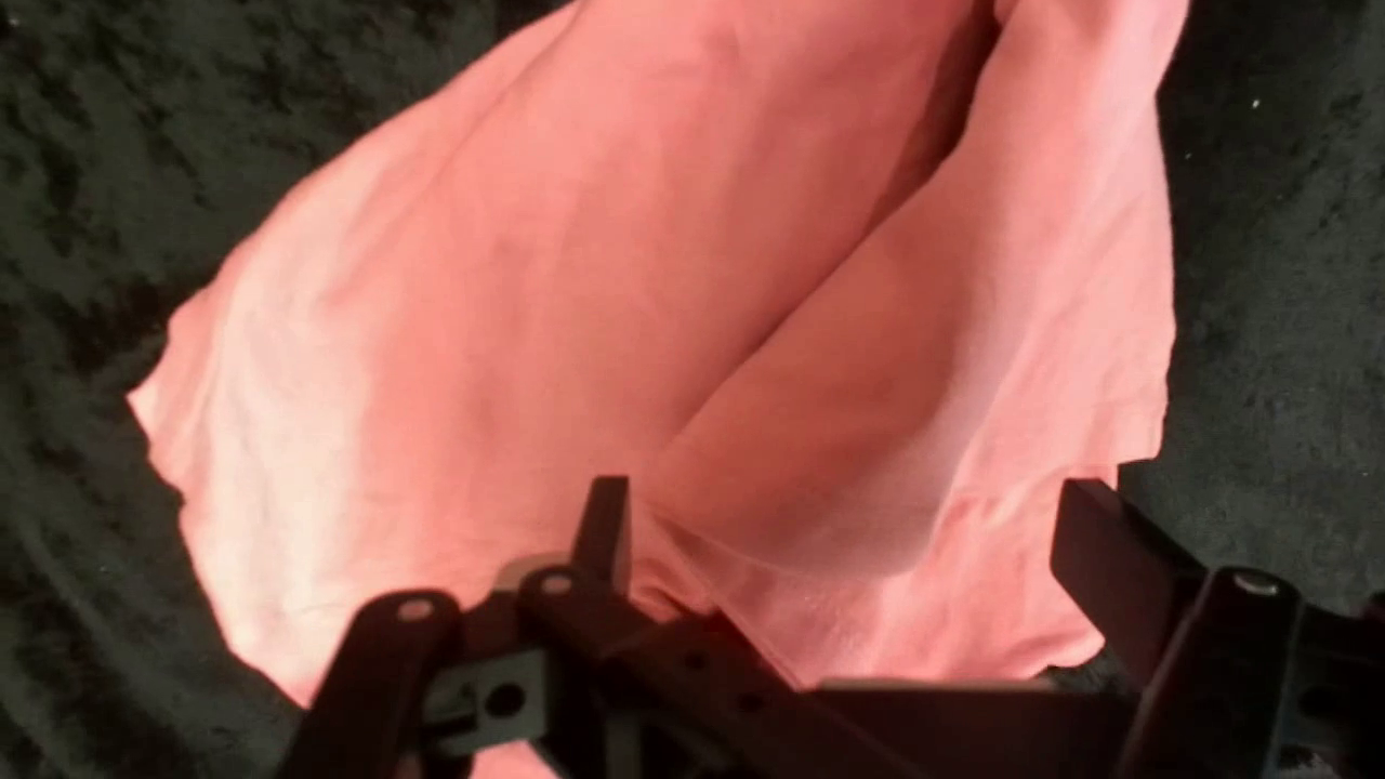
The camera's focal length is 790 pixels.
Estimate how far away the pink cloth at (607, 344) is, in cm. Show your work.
Real span ≈ 24.3 cm
Edge pixels: (162, 360), (1172, 325)
Span in the image = √((1172 − 162)² + (360 − 325)²) = 1011 px
Distance = focal length × real span ÷ span in the image = 790 × 24.3 ÷ 1011 = 19.0 cm
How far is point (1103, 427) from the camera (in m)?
0.215
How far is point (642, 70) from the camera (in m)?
0.162
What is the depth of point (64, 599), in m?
0.194
